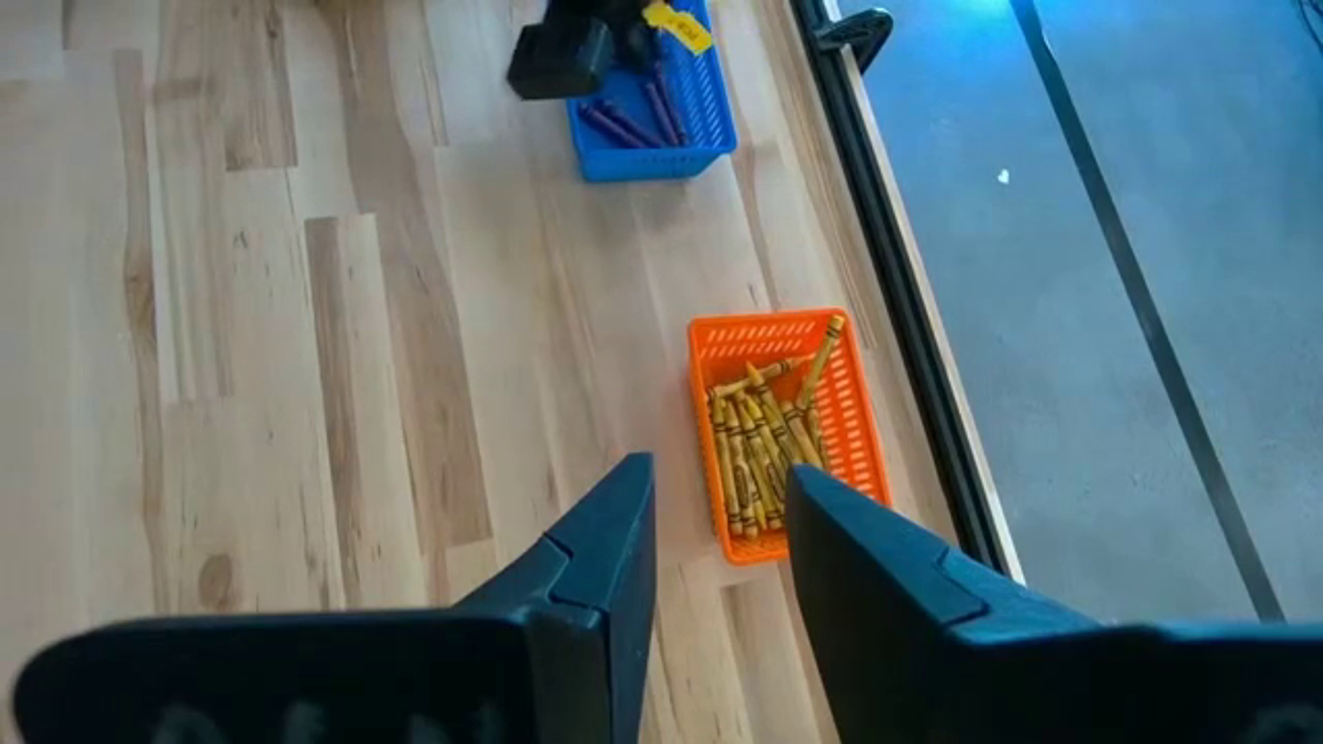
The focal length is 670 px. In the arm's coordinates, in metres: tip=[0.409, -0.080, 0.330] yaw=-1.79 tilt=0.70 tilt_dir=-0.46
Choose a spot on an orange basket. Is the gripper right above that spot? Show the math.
Orange basket: pixel (732, 339)
Where the gripper would land: (579, 567)
Offset right in the image ≈ 0.091 m
Offset up in the image ≈ 0.145 m
Image right, in the arm's axes = (cos(yaw), sin(yaw)) = (cos(-1.79), sin(-1.79)) = (-0.217, -0.976)
Image up, in the arm's axes = (-sin(yaw), cos(yaw)) = (0.976, -0.217)
Move = offset right * image right + offset up * image up = 0.091 * (-0.217, -0.976) + 0.145 * (0.976, -0.217) = (0.122, -0.120) m
Target = tip + move = (0.409, -0.080) + (0.122, -0.120) = (0.531, -0.200) m
Length of the move = sqrt(0.122^2 + (-0.120)^2) = 0.171 m
Lined up (within 0.02 m)? 0.171 >= 0.02, so no
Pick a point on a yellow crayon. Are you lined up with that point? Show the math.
Yellow crayon: pixel (838, 319)
Where the gripper would land: (579, 567)
Offset right in the image ≈ 0.158 m
Offset up in the image ≈ 0.158 m
Image right, in the arm's axes = (cos(yaw), sin(yaw)) = (cos(-1.79), sin(-1.79)) = (-0.217, -0.976)
Image up, in the arm's axes = (-sin(yaw), cos(yaw)) = (0.976, -0.217)
Move = offset right * image right + offset up * image up = 0.158 * (-0.217, -0.976) + 0.158 * (0.976, -0.217) = (0.120, -0.188) m
Target = tip + move = (0.409, -0.080) + (0.120, -0.188) = (0.529, -0.268) m
Length of the move = sqrt(0.120^2 + (-0.188)^2) = 0.223 m
Lined up (within 0.02 m)? 0.223 >= 0.02, so no
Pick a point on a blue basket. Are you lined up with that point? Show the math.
Blue basket: pixel (608, 164)
Where the gripper would land: (579, 567)
Offset right in the image ≈ 0.004 m
Offset up in the image ≈ 0.275 m
Image right, in the arm's axes = (cos(yaw), sin(yaw)) = (cos(-1.79), sin(-1.79)) = (-0.217, -0.976)
Image up, in the arm's axes = (-sin(yaw), cos(yaw)) = (0.976, -0.217)
Move = offset right * image right + offset up * image up = 0.004 * (-0.217, -0.976) + 0.275 * (0.976, -0.217) = (0.268, -0.064) m
Target = tip + move = (0.409, -0.080) + (0.268, -0.064) = (0.677, -0.144) m
Length of the move = sqrt(0.268^2 + (-0.064)^2) = 0.276 m
Lined up (within 0.02 m)? 0.276 >= 0.02, so no
